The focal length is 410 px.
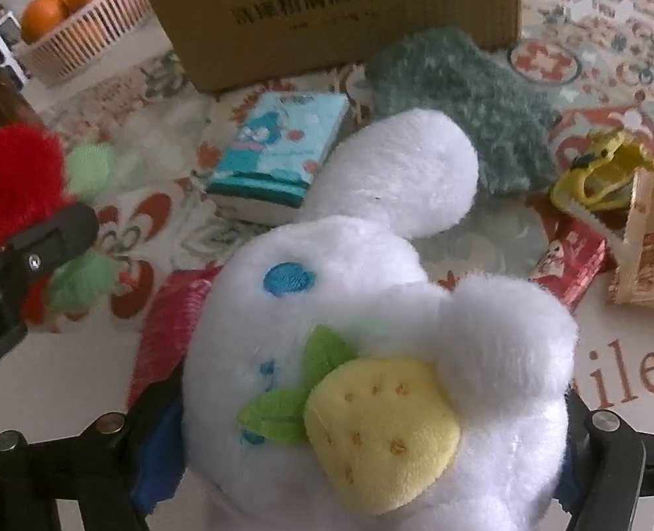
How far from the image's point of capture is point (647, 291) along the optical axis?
4.69 inches

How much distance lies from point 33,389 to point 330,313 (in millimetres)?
229

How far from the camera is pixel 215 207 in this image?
21.7 centimetres

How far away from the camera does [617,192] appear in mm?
145

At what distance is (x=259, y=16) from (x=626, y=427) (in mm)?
259

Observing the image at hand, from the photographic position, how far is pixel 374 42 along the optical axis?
22.5cm

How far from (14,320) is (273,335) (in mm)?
71

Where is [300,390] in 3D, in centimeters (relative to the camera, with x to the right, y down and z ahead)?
(-0.5, 2.2, 6.9)

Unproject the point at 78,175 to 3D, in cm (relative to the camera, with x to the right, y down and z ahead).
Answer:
(-9.1, -3.0, 12.4)

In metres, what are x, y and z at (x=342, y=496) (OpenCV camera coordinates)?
(0.002, 0.039, 0.060)

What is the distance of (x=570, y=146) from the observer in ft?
0.573

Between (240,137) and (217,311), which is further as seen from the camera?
(240,137)

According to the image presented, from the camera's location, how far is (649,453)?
2.29 inches

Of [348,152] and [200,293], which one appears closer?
[348,152]

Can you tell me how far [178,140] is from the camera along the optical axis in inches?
10.24

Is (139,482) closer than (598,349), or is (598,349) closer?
(139,482)

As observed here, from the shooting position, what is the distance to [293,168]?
17.8cm

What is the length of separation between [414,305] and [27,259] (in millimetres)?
118

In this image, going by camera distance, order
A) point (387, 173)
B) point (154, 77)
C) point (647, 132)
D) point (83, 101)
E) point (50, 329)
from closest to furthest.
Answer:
point (387, 173), point (647, 132), point (50, 329), point (154, 77), point (83, 101)

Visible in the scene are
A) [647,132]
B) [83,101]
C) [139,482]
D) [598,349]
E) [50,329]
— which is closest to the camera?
[139,482]

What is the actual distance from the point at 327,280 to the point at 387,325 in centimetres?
1.6

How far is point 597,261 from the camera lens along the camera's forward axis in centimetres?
12.9

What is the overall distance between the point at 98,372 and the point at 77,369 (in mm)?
19
